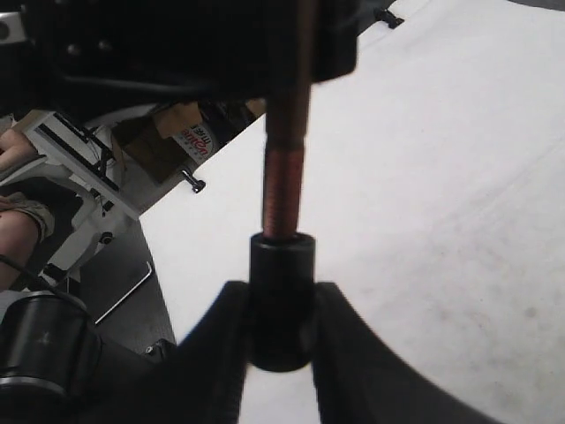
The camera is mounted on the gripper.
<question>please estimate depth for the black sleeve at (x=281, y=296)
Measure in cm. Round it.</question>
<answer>roughly 11cm</answer>
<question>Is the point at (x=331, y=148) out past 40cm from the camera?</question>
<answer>yes</answer>
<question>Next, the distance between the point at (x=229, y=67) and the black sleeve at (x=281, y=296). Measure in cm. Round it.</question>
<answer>roughly 6cm</answer>
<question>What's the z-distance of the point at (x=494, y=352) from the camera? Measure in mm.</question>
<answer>roughly 321mm</answer>
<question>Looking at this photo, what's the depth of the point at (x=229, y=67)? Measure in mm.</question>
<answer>roughly 82mm</answer>
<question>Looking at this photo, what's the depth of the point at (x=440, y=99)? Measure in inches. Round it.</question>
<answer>roughly 20in</answer>
